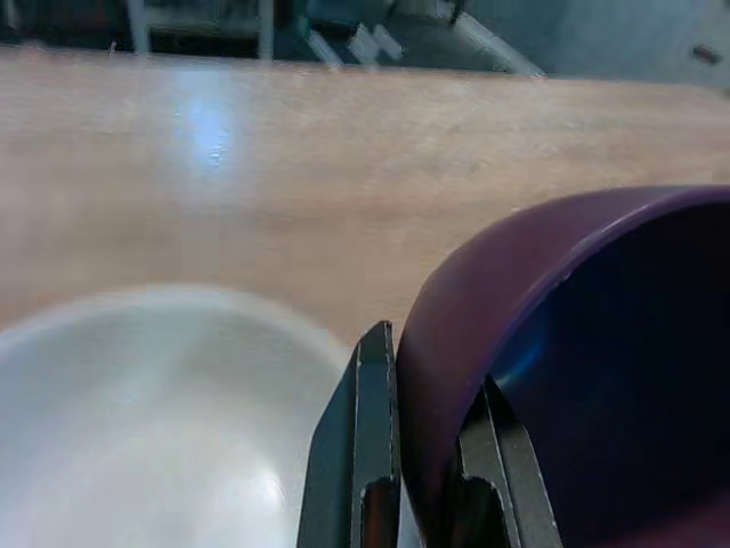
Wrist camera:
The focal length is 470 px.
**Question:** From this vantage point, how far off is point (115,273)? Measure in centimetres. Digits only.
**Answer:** 23.6

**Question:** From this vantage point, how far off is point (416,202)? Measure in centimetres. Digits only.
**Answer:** 33.3

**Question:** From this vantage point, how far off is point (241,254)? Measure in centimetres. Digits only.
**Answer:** 26.2

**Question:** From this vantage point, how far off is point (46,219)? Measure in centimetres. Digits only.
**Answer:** 25.1

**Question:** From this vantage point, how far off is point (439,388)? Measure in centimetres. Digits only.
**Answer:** 6.6

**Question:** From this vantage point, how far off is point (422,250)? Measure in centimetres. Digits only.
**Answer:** 29.7

